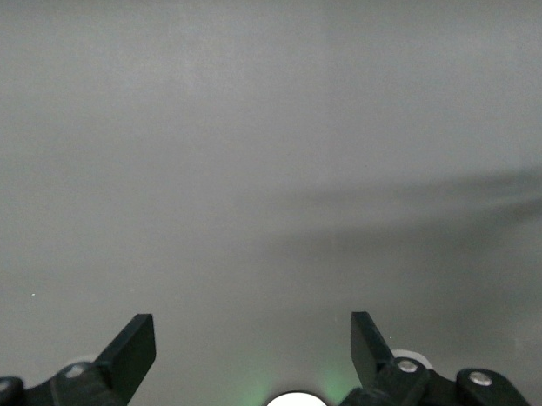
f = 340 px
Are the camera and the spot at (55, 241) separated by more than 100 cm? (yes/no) no
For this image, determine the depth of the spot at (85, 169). 57.8 cm
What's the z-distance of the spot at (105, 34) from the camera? 52.1 cm
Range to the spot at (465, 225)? 59.8 cm
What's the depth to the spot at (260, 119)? 55.3 cm
